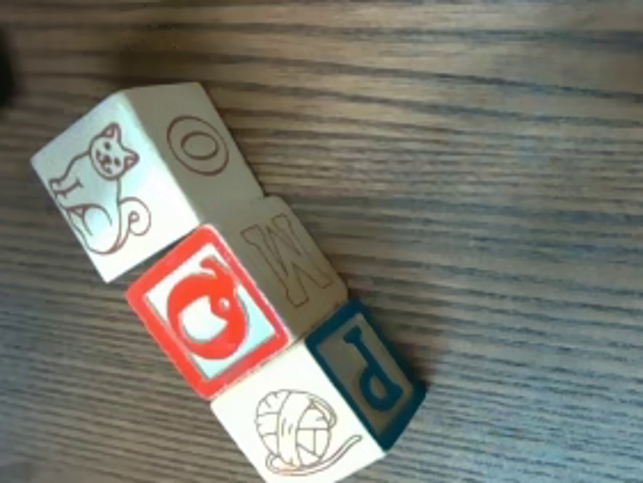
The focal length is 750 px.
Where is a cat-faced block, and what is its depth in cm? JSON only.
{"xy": [145, 170], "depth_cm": 14.6}
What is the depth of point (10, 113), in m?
0.189
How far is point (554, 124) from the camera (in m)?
0.149
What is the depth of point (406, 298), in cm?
17.2
